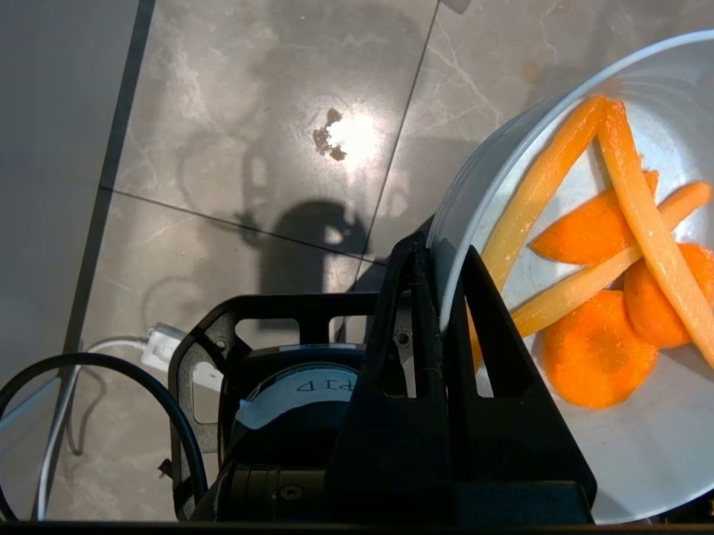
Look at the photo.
Of pixel column 320, row 208 and pixel column 1, row 302, the camera is closer to pixel column 1, row 302.
The camera depth at pixel column 202, row 241 is 0.74 m.
Taking depth into account, pixel column 1, row 302 and pixel column 126, row 511 are 0.49 m apart.
The direct distance between pixel column 56, row 210 and pixel column 202, row 241 works out to 0.23 m.
